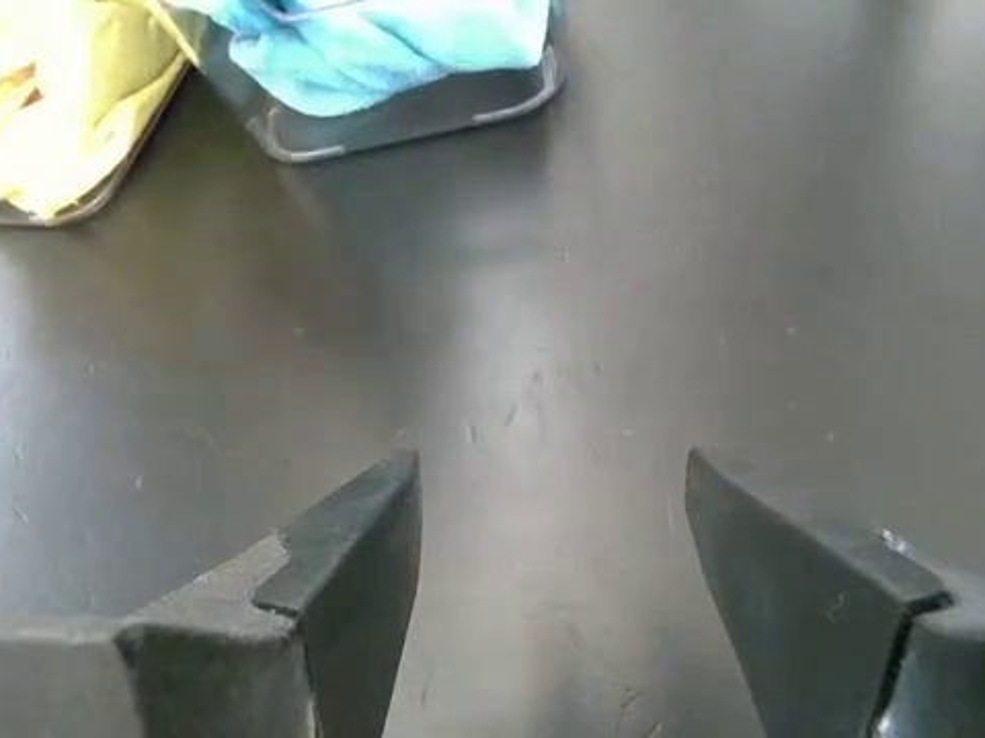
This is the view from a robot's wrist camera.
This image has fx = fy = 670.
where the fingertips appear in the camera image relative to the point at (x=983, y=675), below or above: Above.
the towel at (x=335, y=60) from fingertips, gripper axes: 7.7 cm left, 8.5 cm up and 20.8 cm forward.
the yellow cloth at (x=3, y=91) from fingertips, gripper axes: 22.4 cm left, 7.4 cm up and 21.3 cm forward.
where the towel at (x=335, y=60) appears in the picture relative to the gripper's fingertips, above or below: Above.
